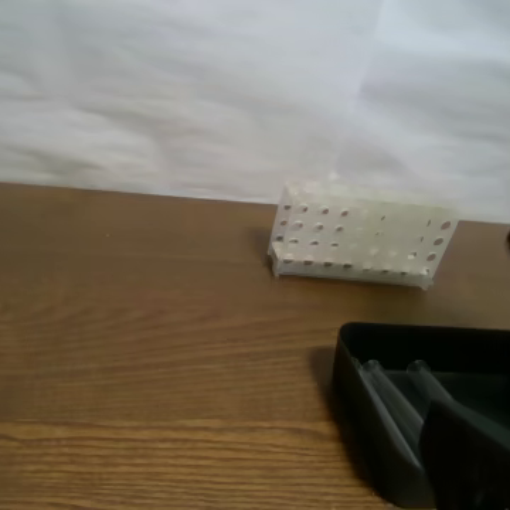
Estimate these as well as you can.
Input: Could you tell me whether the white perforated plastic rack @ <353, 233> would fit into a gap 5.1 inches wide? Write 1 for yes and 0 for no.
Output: 1
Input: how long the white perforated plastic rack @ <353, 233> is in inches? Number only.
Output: 8
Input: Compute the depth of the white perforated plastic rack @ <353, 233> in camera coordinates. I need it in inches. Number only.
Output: 19
